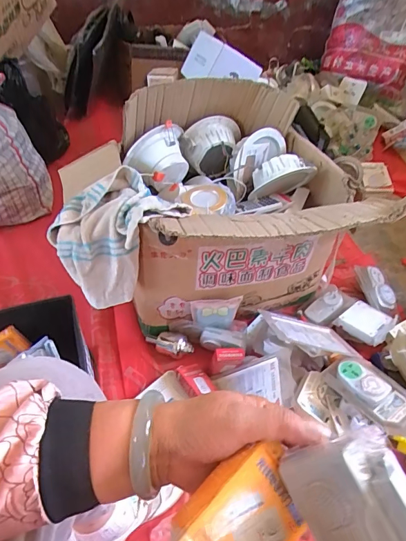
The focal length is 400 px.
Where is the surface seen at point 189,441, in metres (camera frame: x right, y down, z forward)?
(-0.009, 0.116, 0.273)

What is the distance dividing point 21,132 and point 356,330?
111.2cm

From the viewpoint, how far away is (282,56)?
79.54 inches

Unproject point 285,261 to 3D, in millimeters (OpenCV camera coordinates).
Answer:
(176, -20, 856)

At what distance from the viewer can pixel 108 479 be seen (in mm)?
285

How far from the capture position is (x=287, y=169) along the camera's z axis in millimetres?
898

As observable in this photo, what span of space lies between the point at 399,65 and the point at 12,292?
176.3 cm

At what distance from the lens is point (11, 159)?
1132mm

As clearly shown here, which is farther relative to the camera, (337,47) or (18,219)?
(337,47)

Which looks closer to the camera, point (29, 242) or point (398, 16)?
point (29, 242)

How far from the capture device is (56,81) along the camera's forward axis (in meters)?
1.712

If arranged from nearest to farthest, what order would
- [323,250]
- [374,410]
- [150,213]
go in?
1. [150,213]
2. [374,410]
3. [323,250]

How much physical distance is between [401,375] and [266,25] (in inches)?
64.88

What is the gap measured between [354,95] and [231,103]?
3.101ft

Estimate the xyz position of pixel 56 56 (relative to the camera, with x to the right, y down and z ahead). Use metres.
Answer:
(-0.675, -0.986, 1.845)

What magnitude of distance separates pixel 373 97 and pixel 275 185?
115.2cm

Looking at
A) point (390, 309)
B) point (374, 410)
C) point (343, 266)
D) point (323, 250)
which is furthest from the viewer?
point (343, 266)

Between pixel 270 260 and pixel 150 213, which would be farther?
pixel 270 260

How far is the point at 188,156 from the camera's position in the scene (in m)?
0.966

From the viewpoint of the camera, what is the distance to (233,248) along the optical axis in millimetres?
789

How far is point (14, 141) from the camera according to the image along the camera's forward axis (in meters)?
1.161

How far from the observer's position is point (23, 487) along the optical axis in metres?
0.266

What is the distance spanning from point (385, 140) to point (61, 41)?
1506mm
